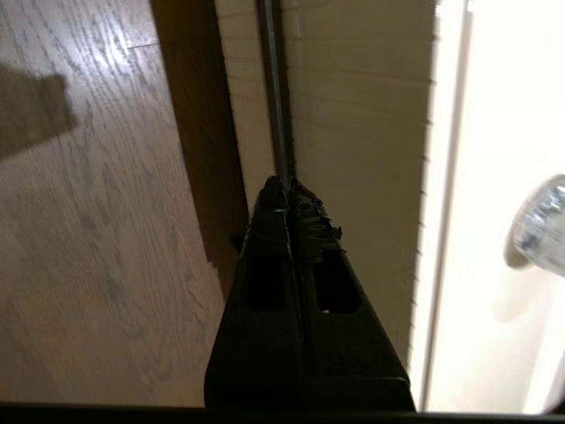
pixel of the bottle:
No bottle in view.
the handle strip depth value (m):
0.329
measured depth of the surface at 419,297 (m):
0.273
